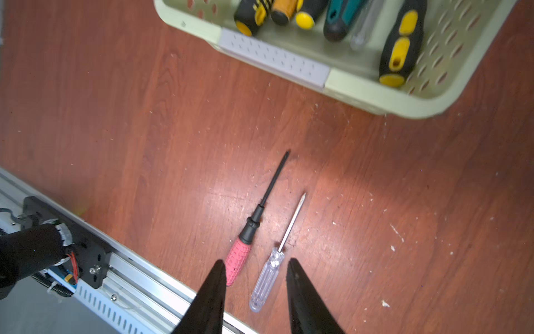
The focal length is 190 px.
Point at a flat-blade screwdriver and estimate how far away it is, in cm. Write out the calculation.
Pixel: (271, 268)
Opposite edges: (253, 311), (305, 192)
Size in the image = sqrt((305 - 253)^2 + (311 - 192)^2) = 130 px
True size ≈ 14.6 cm
Distance = focal length * true size / size in the image = 190 * 14.6 / 130 = 21.3 cm
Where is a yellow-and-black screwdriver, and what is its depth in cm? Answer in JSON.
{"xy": [403, 45], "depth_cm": 14.5}
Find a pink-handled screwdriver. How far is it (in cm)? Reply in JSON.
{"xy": [238, 254], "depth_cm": 21.0}
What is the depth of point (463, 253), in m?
0.170
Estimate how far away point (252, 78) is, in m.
0.207
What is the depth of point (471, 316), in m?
0.172
